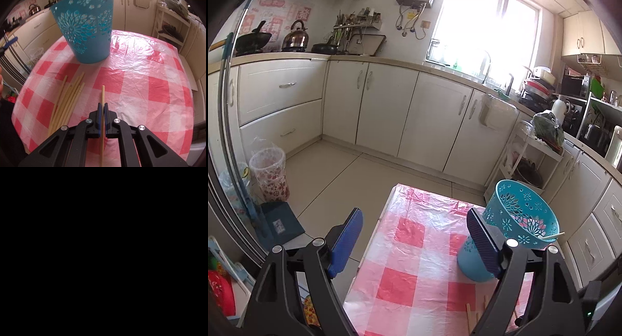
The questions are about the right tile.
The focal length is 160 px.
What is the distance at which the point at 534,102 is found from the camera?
1.062m

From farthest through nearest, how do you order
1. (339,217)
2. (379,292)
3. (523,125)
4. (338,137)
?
1. (338,137)
2. (523,125)
3. (339,217)
4. (379,292)

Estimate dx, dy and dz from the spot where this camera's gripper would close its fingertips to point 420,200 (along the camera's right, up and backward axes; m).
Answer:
(0.016, -0.040, -0.236)

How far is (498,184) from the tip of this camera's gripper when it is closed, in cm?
14.8

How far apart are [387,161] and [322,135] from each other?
66.8 cm

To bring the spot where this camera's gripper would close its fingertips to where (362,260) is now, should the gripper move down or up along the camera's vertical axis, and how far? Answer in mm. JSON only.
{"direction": "down", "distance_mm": 109}

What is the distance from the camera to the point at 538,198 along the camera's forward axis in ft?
0.705

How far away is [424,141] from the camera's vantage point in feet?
3.712

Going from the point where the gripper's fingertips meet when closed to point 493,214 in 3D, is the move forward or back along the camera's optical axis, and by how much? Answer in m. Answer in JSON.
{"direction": "forward", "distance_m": 0.052}

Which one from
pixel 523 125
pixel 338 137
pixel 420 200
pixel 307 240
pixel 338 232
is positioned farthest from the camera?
pixel 338 137

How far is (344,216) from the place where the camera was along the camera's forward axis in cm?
74.7

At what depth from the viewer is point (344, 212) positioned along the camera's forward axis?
2.510 ft

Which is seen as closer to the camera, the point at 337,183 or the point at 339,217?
the point at 339,217

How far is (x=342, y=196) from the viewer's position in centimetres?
85.8

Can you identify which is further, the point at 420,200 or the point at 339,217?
the point at 339,217

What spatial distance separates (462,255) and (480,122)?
3.080 ft

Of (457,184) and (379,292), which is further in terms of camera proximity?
(457,184)

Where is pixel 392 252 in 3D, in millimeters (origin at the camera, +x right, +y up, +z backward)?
(-36, -142, -238)

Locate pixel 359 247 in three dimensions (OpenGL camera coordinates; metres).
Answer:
(-0.249, -0.364, -0.632)

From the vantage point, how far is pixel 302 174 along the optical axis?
88.6cm

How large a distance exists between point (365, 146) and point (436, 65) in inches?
40.58

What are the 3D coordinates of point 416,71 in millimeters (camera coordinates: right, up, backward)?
(19, 630, -899)

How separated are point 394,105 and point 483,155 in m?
0.734

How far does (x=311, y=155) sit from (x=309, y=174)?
0.237m

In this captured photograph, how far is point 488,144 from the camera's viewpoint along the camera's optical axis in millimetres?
1034

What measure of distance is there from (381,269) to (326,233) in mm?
576

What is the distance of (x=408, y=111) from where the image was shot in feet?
3.433
